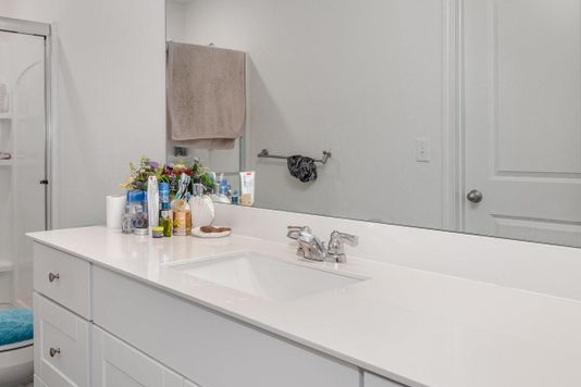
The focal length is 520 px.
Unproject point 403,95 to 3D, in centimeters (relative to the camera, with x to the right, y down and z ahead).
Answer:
(29, -26, 138)

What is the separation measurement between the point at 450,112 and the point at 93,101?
1.86 m

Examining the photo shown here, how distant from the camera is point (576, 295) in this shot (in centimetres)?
115

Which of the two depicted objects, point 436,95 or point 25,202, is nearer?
point 436,95

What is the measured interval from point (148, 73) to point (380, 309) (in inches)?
59.6

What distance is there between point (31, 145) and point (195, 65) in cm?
143

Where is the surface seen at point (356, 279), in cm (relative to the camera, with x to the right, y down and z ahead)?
(15, 21, 132)

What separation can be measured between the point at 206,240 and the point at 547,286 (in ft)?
3.26

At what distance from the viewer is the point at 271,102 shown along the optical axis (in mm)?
1691

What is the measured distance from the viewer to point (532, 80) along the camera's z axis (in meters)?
1.17

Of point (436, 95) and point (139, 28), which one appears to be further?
point (139, 28)

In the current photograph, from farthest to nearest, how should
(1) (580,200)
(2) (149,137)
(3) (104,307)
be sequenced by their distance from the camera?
(2) (149,137), (3) (104,307), (1) (580,200)

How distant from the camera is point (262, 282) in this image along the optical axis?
153 cm

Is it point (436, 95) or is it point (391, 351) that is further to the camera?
point (436, 95)

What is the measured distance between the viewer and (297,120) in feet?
5.38

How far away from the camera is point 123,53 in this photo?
89.4 inches

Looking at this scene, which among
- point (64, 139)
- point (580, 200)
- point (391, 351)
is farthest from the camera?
point (64, 139)

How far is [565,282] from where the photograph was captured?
1.16 metres

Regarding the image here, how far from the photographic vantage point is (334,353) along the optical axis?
33.1 inches

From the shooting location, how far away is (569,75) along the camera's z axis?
112cm

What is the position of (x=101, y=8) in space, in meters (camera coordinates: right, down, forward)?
(-0.93, -0.92, 2.39)

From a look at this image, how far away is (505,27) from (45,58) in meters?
2.52

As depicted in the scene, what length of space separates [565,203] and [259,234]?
36.4 inches
